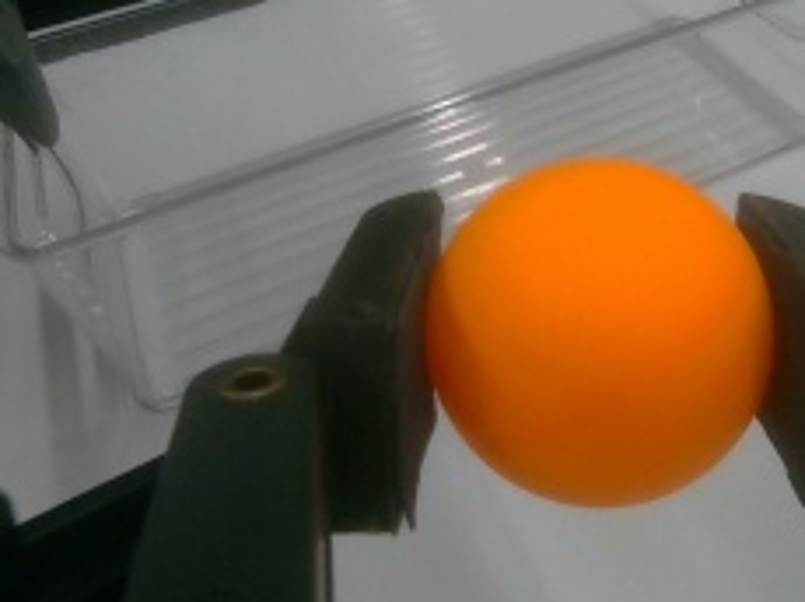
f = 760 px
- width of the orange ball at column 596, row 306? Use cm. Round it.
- About 4 cm across.
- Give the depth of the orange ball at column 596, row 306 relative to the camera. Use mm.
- The depth is 71 mm.
